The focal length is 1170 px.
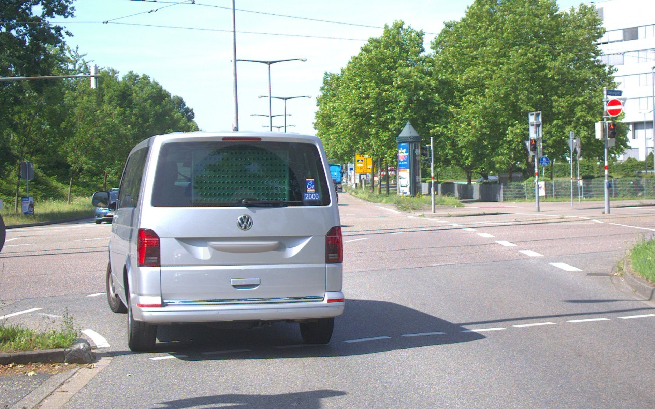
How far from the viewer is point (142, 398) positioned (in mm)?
8343

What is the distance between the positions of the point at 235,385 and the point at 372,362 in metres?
1.62

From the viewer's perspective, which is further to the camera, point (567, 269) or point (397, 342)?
point (567, 269)

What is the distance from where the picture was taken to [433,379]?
907 centimetres

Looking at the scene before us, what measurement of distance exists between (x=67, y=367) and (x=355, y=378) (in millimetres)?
2389

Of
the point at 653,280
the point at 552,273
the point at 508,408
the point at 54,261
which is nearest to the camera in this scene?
the point at 508,408

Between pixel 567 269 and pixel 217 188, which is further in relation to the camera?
pixel 567 269

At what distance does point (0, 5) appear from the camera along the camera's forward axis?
59.1 metres

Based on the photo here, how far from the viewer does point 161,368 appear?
9626 mm

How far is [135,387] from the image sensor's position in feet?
29.1

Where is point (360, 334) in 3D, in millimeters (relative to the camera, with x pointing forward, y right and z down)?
(11634, 349, 1326)

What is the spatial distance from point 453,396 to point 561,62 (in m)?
74.0

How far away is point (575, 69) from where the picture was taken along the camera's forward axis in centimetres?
7889

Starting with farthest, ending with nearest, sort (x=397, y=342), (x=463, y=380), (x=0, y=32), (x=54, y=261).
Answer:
(x=0, y=32), (x=54, y=261), (x=397, y=342), (x=463, y=380)

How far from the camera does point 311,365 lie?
9754 mm

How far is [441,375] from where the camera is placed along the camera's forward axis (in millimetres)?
9256

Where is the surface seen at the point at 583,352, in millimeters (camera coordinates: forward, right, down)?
(10372, 2296, 1345)

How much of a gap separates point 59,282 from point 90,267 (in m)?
2.98

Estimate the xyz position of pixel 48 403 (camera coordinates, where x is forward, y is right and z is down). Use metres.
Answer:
(8.13, -1.93, 1.40)

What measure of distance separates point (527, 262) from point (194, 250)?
12.0 meters

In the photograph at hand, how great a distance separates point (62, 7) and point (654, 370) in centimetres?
5424

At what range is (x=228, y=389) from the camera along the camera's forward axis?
8.67m
